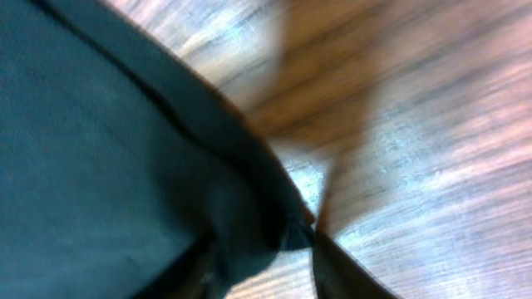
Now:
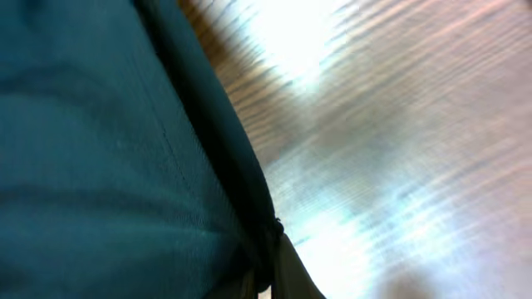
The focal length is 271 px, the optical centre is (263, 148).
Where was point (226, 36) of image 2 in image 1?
out of view
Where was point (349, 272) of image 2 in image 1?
out of view
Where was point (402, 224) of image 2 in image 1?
out of view
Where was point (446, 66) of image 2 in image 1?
out of view
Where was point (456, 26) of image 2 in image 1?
out of view
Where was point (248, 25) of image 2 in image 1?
out of view
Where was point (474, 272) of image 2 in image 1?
out of view
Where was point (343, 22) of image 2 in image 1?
out of view
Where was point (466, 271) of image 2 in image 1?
out of view
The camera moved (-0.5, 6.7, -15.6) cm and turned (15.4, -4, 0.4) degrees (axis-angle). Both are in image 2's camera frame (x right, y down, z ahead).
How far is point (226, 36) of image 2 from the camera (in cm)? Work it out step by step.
Same point in image 1: out of view, so can't triangulate
Depth ≈ 22.7 cm
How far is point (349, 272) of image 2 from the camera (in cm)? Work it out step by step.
Same point in image 1: out of view, so can't triangulate
Depth ≈ 26.7 cm
